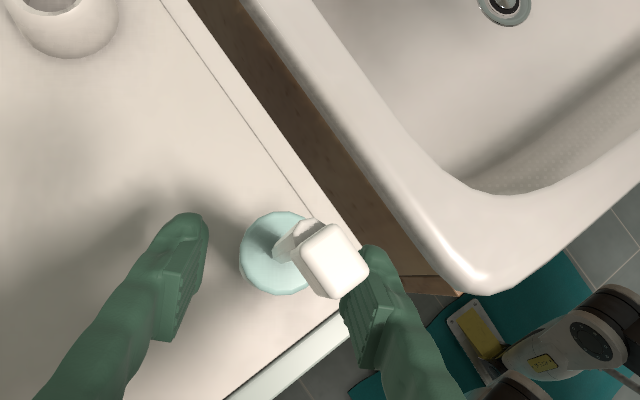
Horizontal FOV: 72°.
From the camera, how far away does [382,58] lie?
44.4 cm

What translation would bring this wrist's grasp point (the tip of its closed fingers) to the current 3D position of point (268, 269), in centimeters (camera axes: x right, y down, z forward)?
(0.0, -0.4, -2.8)

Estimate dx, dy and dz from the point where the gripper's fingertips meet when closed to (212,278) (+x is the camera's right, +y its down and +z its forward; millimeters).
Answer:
(-48, 20, 93)

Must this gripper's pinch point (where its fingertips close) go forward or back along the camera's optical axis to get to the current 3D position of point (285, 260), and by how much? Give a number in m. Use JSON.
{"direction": "back", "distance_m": 0.047}

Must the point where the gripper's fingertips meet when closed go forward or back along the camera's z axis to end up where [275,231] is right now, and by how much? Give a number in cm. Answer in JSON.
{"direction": "back", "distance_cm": 2.5}

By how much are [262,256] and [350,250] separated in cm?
6.7

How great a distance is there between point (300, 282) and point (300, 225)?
0.203 feet

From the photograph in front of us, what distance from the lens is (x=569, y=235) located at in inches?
11.58

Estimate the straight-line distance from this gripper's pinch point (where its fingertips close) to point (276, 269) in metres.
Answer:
0.03

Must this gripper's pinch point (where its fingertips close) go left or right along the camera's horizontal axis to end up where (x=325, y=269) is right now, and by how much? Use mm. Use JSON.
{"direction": "right", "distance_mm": 18}

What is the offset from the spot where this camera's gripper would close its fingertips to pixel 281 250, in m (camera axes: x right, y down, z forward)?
(0.007, -0.014, -0.058)

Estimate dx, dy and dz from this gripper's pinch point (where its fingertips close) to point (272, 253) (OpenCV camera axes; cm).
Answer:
(0.1, -1.0, -2.9)

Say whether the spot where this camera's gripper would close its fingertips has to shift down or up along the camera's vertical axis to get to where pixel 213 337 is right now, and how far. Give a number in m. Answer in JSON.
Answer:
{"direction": "down", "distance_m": 0.055}

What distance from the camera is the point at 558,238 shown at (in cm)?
29.2

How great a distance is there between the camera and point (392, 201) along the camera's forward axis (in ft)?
0.93

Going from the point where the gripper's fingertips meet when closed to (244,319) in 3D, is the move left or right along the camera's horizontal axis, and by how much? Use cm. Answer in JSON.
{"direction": "left", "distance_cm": 2.9}

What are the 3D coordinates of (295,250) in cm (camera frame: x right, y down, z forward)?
(-0.5, 1.0, 9.0)

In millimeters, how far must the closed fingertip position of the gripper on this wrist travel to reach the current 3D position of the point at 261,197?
113

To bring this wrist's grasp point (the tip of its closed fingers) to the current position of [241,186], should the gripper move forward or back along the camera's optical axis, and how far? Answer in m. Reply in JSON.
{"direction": "forward", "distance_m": 0.106}
